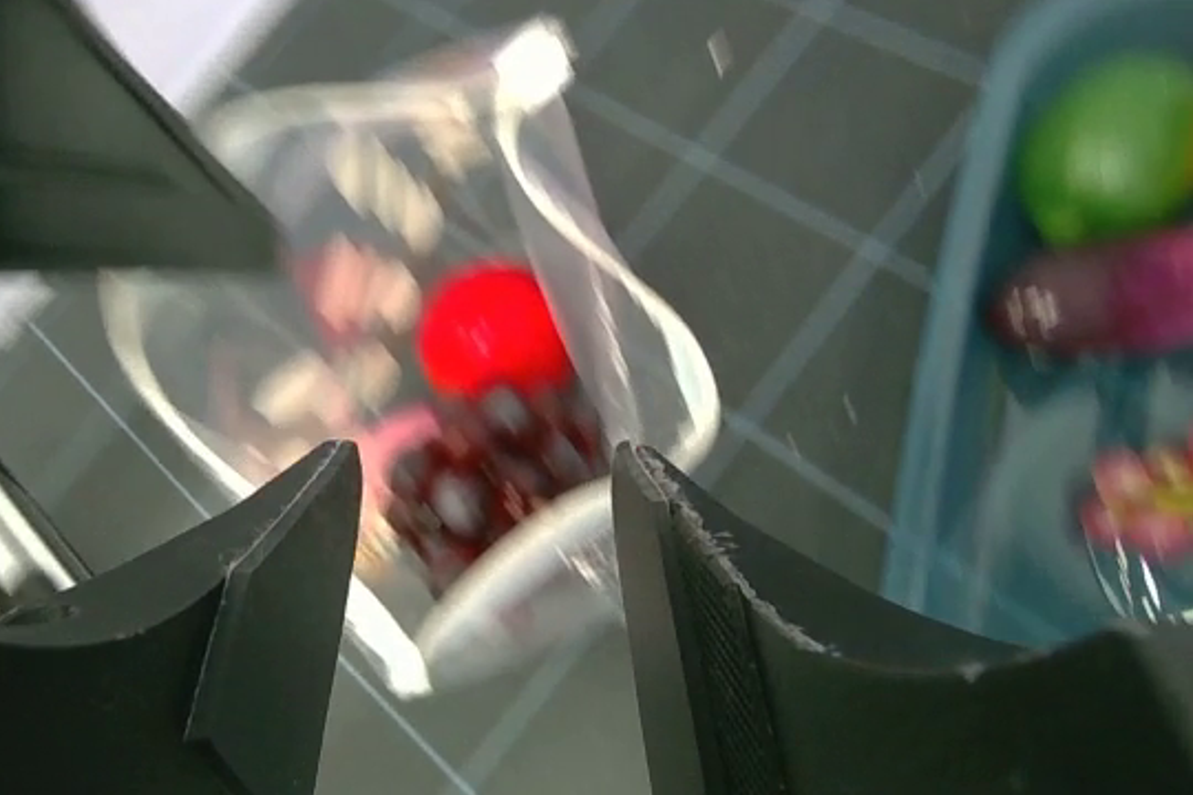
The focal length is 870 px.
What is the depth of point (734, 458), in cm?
40.8
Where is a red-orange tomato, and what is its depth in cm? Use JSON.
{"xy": [487, 334], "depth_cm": 39.6}
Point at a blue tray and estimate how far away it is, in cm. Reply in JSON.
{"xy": [988, 557], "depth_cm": 36.3}
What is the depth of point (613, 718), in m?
0.391
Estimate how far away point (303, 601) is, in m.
0.106
